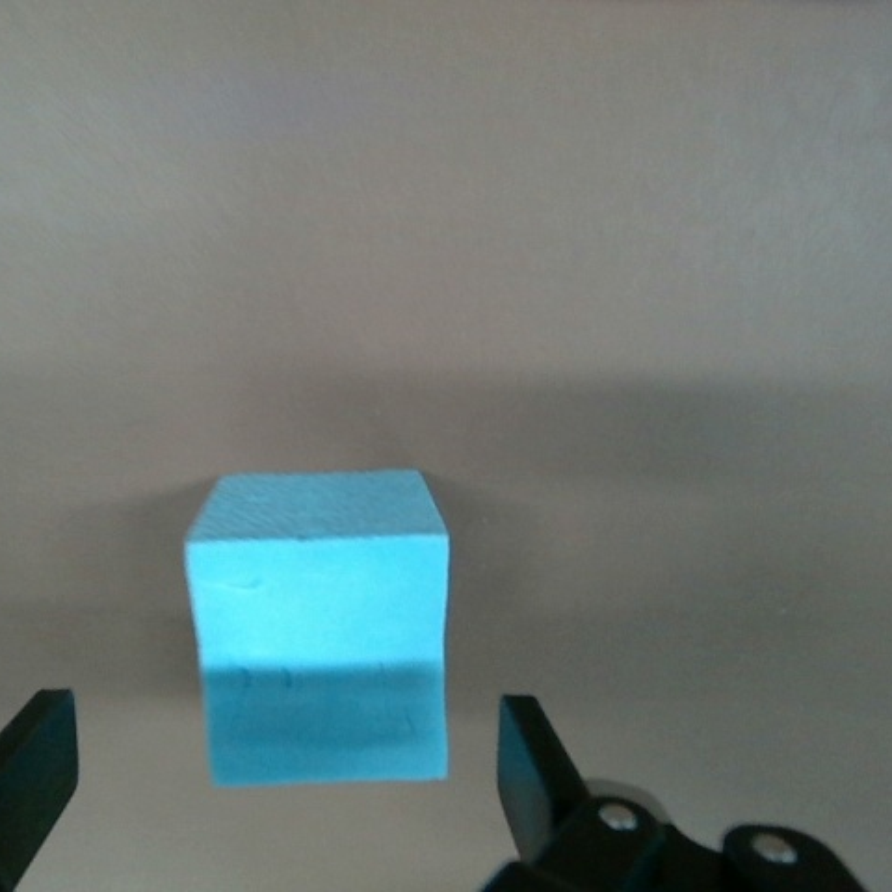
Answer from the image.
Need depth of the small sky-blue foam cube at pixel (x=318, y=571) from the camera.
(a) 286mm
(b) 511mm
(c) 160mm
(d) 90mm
c
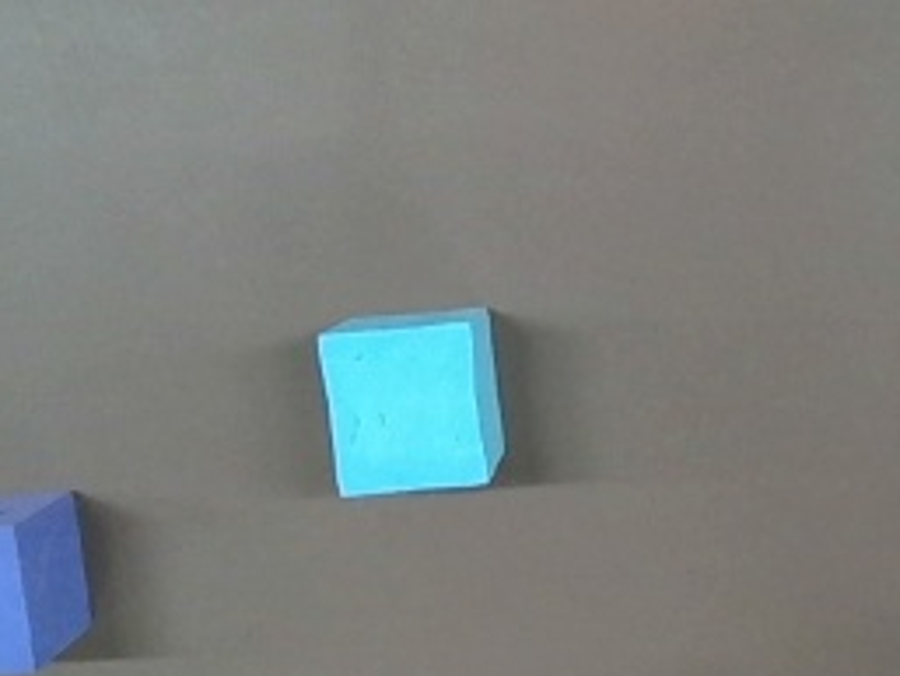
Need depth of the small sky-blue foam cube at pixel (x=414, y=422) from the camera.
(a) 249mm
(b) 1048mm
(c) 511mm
c
